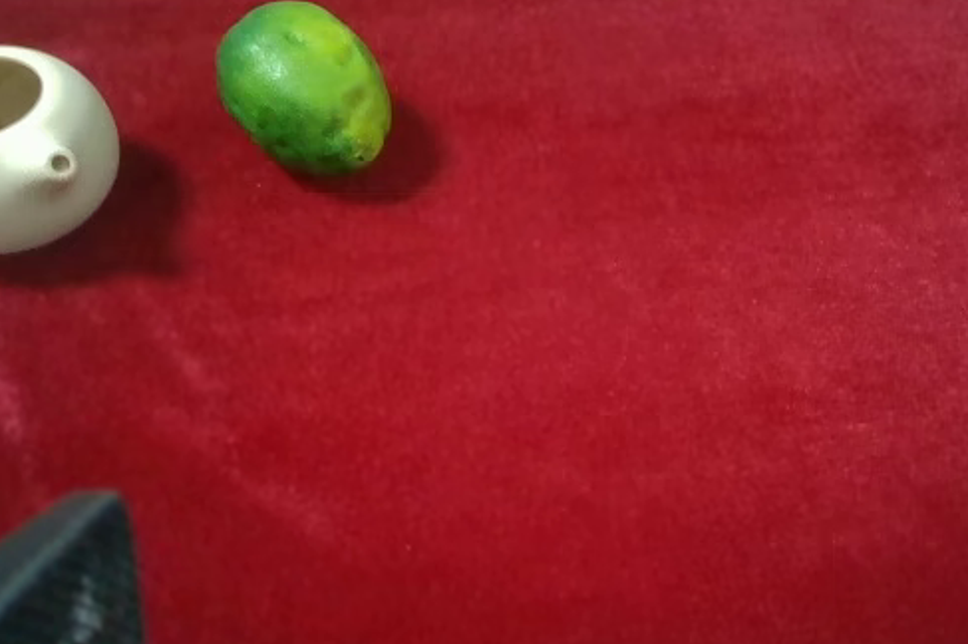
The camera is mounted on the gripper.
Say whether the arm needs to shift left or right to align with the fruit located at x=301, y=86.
left

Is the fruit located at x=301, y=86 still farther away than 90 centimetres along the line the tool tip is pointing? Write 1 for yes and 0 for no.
0

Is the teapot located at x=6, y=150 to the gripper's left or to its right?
left

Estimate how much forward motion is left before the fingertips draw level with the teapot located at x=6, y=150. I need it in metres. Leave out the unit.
0.34

